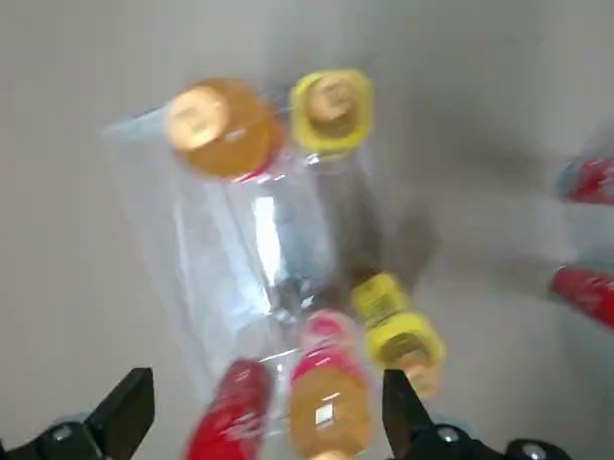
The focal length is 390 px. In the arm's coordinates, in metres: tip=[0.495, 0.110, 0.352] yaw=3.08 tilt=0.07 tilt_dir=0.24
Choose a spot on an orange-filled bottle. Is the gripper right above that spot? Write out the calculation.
Orange-filled bottle: at (329, 427)
Going straight down, the gripper lands at: (307, 247)
Error right in the picture ~ 0.025 m
Error up in the picture ~ -0.088 m
Picture right, in the arm's axes = (cos(yaw), sin(yaw)) = (cos(3.08), sin(3.08)) = (-0.998, 0.062)
Picture up, in the arm's axes = (-sin(yaw), cos(yaw)) = (-0.062, -0.998)
Move = error right * picture right + error up * picture up = 0.025 * (-0.998, 0.062) + (-0.088) * (-0.062, -0.998) = (-0.019, 0.089) m
Target = tip + move = (0.495, 0.110) + (-0.019, 0.089) = (0.476, 0.199) m
Distance to move = sqrt((-0.019)**2 + 0.089**2) = 0.091 m
Lined up (within 0.02 m)? 0.091 >= 0.02, so no
